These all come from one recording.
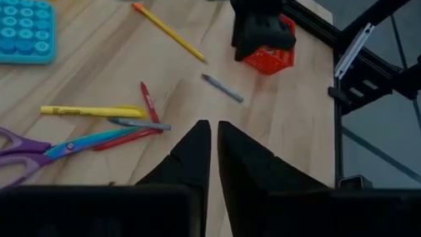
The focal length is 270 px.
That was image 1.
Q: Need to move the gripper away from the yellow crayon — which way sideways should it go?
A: right
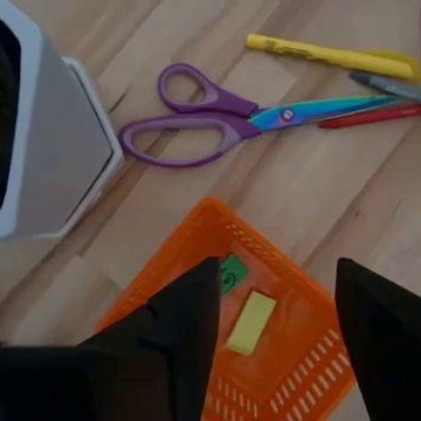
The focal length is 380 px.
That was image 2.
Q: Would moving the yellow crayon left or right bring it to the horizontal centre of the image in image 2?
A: left
